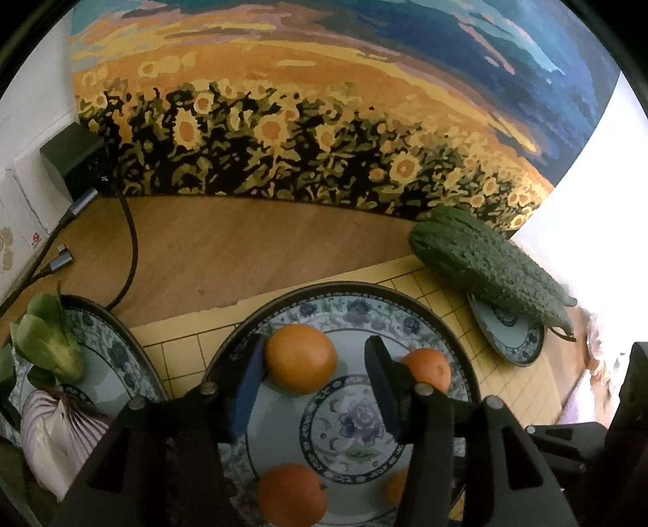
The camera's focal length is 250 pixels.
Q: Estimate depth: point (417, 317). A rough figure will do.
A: Approximately 16 cm
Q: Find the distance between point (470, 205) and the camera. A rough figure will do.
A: Approximately 22 cm
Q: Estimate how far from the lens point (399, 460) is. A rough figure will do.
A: Approximately 11 cm
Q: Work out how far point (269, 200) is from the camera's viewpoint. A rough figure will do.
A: Approximately 21 cm
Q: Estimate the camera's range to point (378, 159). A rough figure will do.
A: Approximately 18 cm
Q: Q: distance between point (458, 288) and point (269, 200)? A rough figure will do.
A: Approximately 19 cm
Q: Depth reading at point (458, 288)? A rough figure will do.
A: Approximately 20 cm
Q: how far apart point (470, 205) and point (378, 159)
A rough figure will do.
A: Approximately 12 cm
